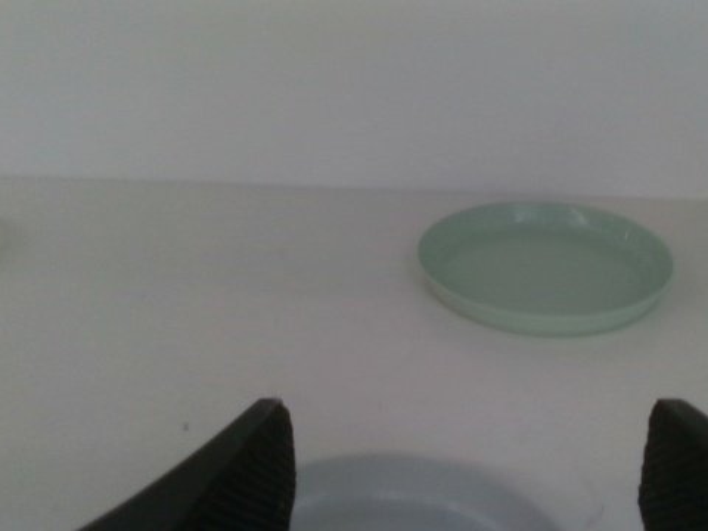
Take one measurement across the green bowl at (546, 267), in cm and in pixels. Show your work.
True span ≈ 17.4 cm
Edges: (424, 269), (671, 269)
Span in the image = 671 − 424 = 247 px
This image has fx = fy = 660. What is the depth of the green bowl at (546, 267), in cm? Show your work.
Distance = focal length × true span / span in the image = 660 × 17.4 / 247 = 46.5 cm
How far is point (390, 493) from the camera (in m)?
0.300
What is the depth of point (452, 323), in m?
0.437
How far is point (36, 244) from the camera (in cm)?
52.7
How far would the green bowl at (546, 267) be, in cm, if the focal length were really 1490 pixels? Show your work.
Distance = focal length × true span / span in the image = 1490 × 17.4 / 247 = 105.0 cm
